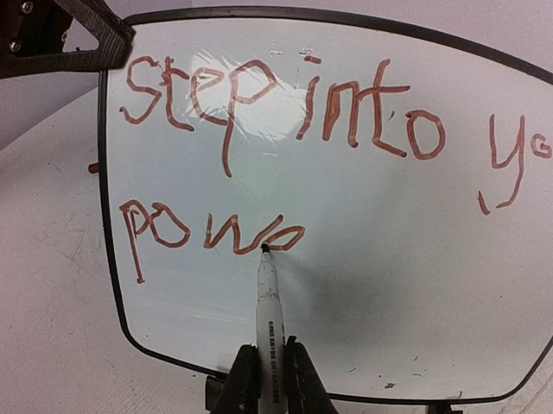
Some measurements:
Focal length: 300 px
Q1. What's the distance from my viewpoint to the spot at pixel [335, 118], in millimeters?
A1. Roughly 115 mm.

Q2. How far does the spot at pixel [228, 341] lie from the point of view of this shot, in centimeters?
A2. Depth: 15.7 cm.

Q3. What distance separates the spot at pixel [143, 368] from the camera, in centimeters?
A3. The depth is 19.2 cm.

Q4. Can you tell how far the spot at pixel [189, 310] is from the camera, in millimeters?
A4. 157 mm.

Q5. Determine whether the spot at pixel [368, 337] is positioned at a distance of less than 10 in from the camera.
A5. Yes.

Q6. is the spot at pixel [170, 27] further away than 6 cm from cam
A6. Yes.

